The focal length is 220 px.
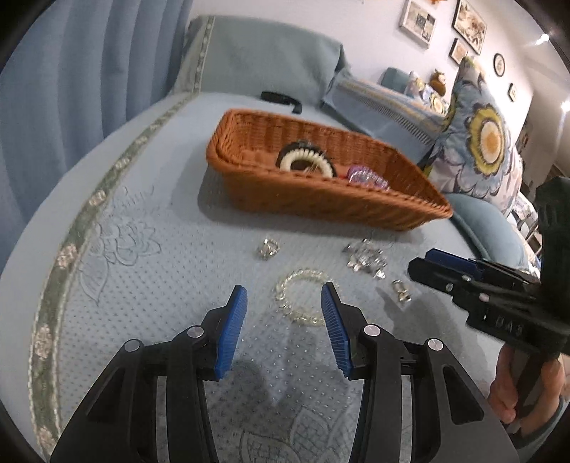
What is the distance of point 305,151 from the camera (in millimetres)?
218

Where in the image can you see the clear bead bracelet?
(301, 296)

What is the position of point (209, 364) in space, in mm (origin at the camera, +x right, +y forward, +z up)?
(-26, 63, -44)

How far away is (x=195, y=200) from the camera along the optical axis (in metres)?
0.209

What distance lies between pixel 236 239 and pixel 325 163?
0.122 metres

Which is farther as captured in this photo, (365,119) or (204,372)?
(365,119)

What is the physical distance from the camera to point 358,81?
78.6 centimetres

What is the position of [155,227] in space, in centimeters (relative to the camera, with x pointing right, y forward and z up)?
(-11.6, 17.2, 0.8)

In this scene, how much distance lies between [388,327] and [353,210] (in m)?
0.118

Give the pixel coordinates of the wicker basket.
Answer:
(320, 194)

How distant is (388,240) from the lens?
23.7 centimetres

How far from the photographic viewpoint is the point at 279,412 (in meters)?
0.096

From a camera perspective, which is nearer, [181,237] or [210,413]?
[210,413]

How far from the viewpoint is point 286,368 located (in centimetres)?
11.8

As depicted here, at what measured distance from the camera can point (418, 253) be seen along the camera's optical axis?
237 mm

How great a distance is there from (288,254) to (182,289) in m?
0.091

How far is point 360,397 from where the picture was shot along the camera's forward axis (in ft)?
0.358

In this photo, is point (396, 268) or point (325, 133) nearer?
point (396, 268)

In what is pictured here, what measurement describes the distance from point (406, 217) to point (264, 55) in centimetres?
103.3
